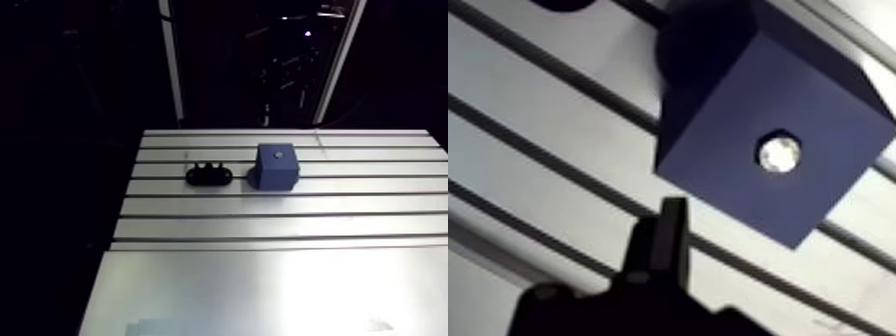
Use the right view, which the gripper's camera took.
### Assess if the surface at column 723, row 138 is at a larger distance from the camera than the surface at column 551, row 146.
Nope

### what is distance of the surface at column 846, row 231 to the camera
[cm]
Approx. 36.3 centimeters

### Need depth of the blue block at column 724, row 129 from the camera. [cm]
Approx. 24.7 centimeters

